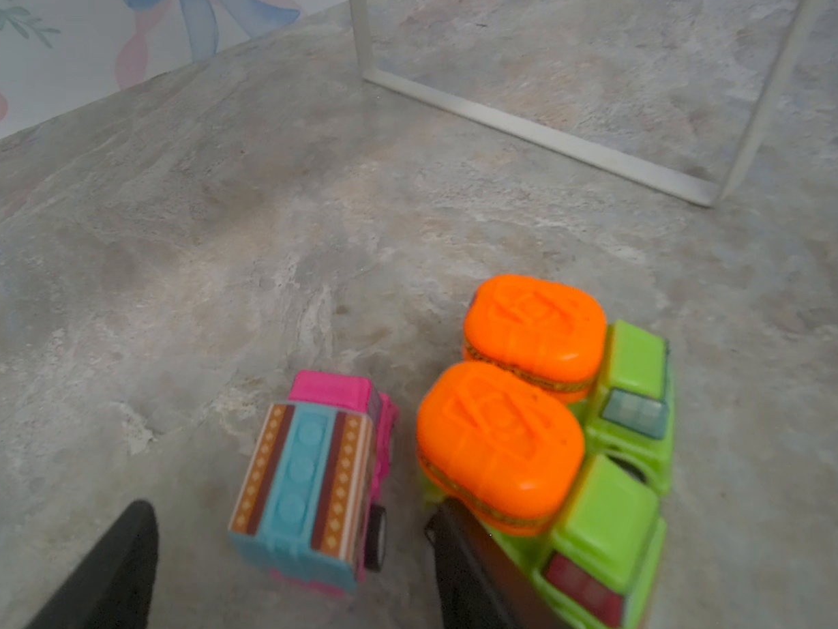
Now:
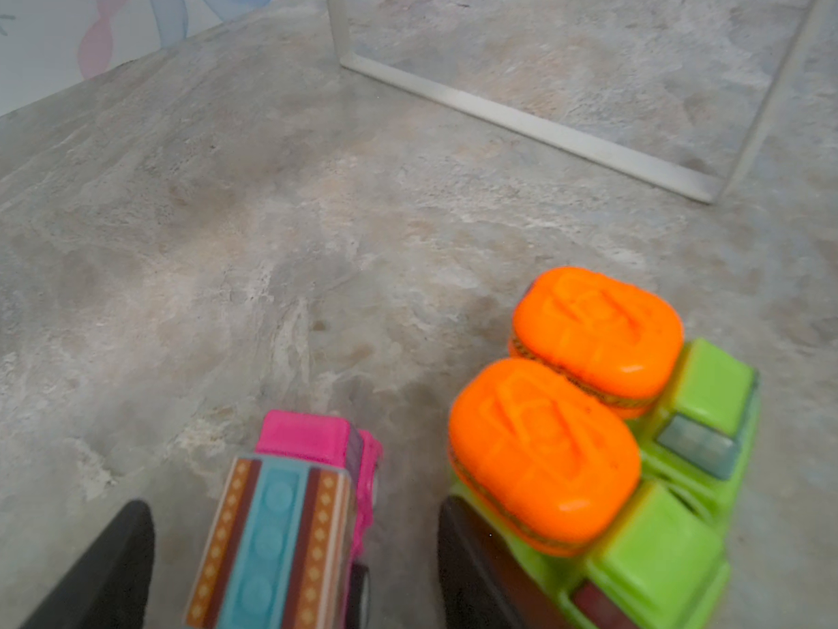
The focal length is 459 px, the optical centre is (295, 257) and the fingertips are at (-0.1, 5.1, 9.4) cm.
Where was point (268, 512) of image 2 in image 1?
[300, 445]
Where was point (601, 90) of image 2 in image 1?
[610, 104]
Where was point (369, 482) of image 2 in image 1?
[387, 439]
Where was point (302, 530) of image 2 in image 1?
[330, 460]
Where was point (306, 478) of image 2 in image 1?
[334, 420]
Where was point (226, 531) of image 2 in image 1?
[264, 460]
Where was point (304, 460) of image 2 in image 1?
[332, 406]
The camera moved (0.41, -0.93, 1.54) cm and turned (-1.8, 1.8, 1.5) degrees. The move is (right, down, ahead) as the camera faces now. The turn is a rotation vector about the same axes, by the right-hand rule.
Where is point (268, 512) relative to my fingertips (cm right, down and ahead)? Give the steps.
Same point in image 1: (300, 445)
Lens distortion: small
Without the rotation = (300, 445) rotated by (1.8, -1.8, -1.5) degrees = (290, 428)
Shift in y = 428 - 512 = -84 px
Pixels from centre = 428 - 257 = 171 px
Depth = (focal length * move down - pixels from centre * move ahead) / shift = (459 * (-0.93) - 171 * 1.54) / (-84) = (-426.87 - 263.34) / (-84) = -690.21 / (-84) = 8.2 cm
Right of the camera: about -0.5 cm
Down from the camera: about 4.3 cm
Offset = (right, down, depth) - fingertips = (-0.5, 4.3, 8.2) - (-0.1, 5.1, 9.4) = (-0.4, -0.8, -1.2) cm
Between the fingers? maybe
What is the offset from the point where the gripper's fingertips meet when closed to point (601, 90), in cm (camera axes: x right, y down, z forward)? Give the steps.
Same point in image 1: (610, 104)
Lens distortion: small
Without the rotation = (610, 104) rotated by (1.8, -1.8, -1.5) degrees = (588, 83)
Shift in x = 588 - 601 = -13 px
Pixels from centre = 588 - 295 = 293 px
Depth = (focal length * move right - pixels from centre * move ahead) / shift = (459 * 0.41 - 293 * 1.54) / (-13) = (188.19 - 451.22) / (-13) = -263.03 / (-13) = 20.2 cm
Right of the camera: about 13.5 cm
Down from the camera: about -6.9 cm
Offset = (right, down, depth) - fingertips = (13.5, -6.9, 20.2) - (-0.1, 5.1, 9.4) = (13.6, -12.0, 10.8) cm
Between the fingers? no
